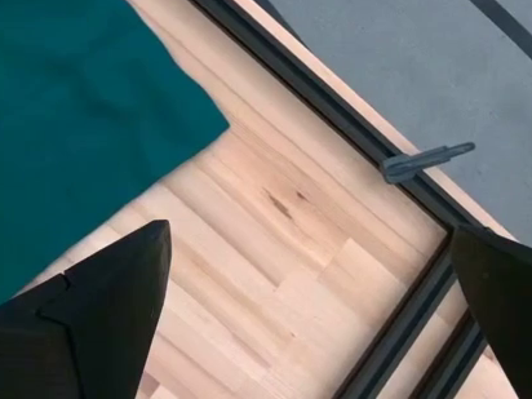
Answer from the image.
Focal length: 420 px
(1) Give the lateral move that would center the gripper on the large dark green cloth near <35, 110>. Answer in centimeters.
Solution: left by 19.3
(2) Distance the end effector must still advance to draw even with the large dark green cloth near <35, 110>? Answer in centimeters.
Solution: 22.7
